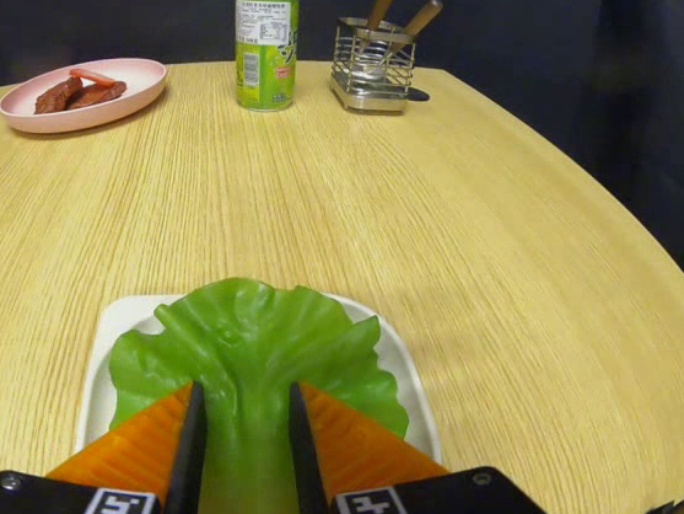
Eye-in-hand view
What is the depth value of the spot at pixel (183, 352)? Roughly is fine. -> 15 centimeters or so.
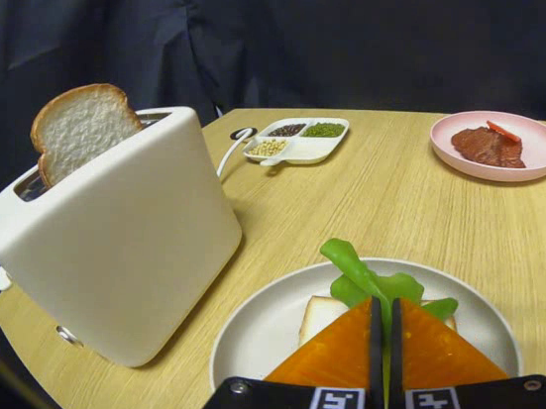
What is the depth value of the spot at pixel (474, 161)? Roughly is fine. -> 37 centimeters or so.
